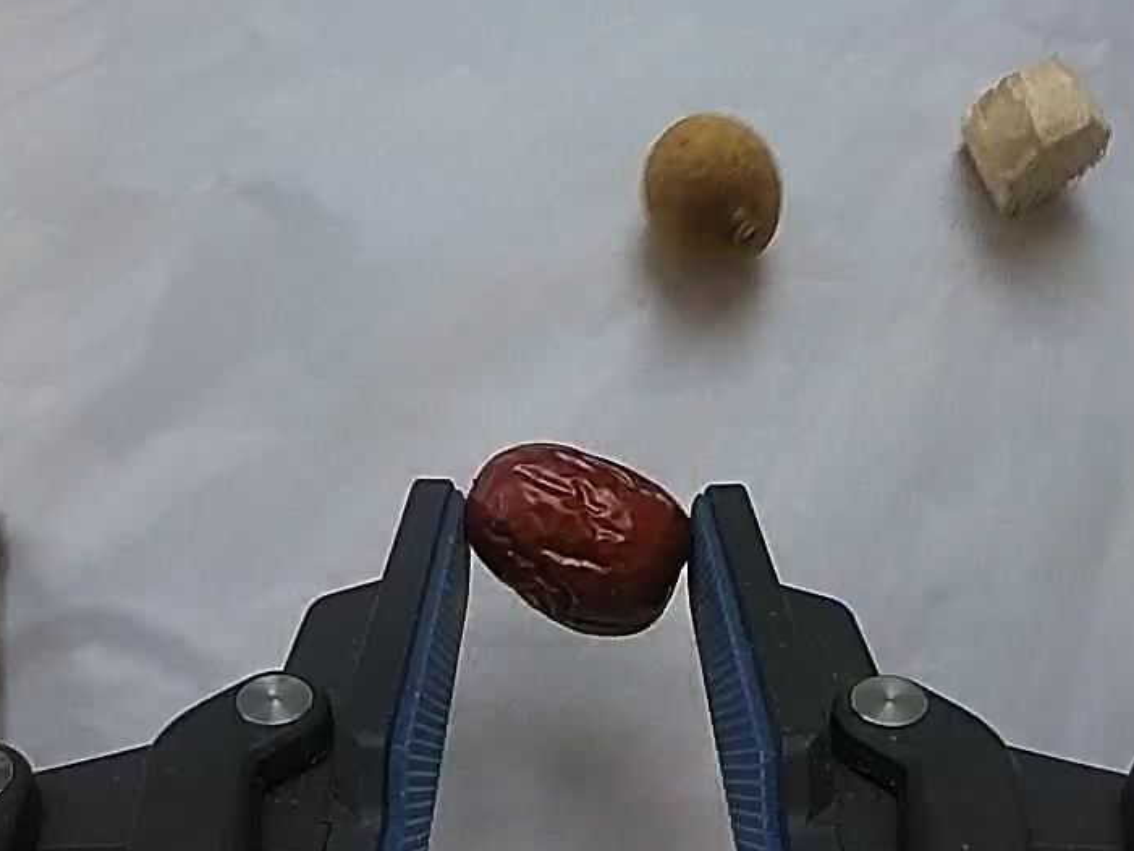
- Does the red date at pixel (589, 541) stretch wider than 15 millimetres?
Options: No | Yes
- Yes
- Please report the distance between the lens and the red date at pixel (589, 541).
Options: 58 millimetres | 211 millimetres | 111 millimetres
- 111 millimetres
